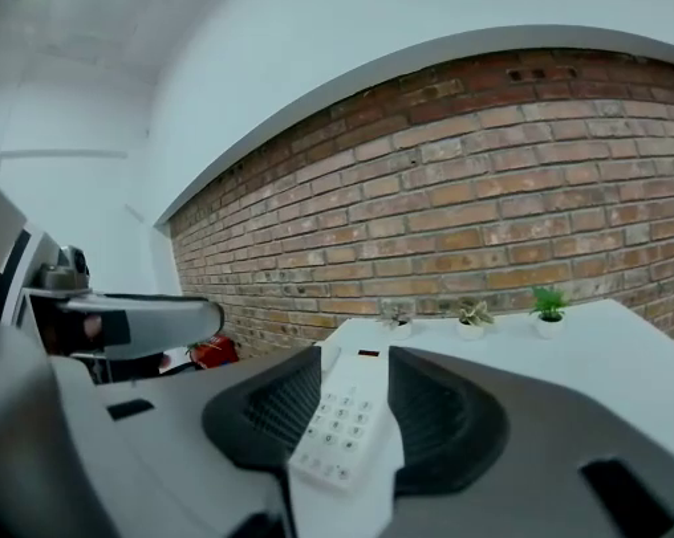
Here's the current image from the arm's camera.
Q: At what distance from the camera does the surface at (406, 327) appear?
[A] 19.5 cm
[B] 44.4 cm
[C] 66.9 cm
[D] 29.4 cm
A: [B] 44.4 cm
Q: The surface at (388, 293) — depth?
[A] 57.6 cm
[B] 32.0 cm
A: [A] 57.6 cm
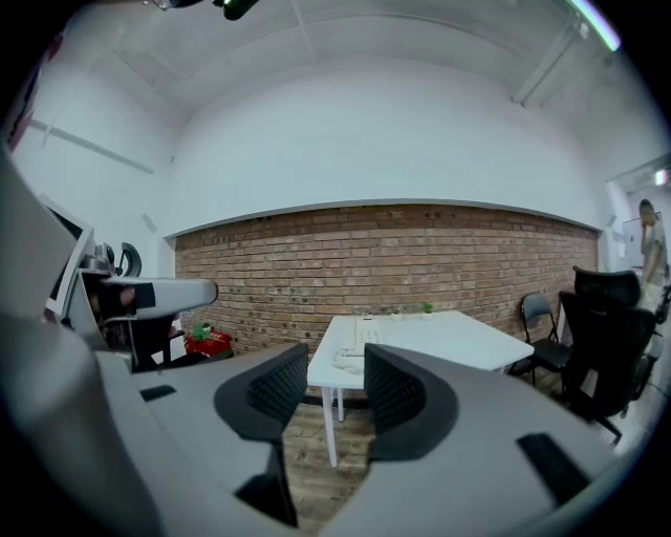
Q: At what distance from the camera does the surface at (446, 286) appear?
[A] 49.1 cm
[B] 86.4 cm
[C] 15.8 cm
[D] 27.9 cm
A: [B] 86.4 cm
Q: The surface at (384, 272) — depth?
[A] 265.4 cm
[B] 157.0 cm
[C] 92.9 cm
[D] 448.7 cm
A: [C] 92.9 cm
